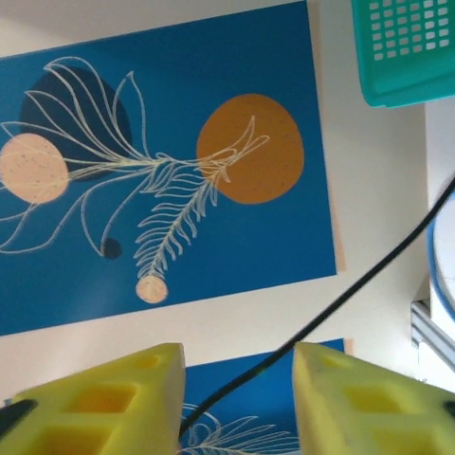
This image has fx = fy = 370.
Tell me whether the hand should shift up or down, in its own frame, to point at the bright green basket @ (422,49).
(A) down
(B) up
B
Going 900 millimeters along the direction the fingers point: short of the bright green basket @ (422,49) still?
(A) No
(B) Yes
A
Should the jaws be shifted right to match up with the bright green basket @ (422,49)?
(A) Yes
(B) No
A
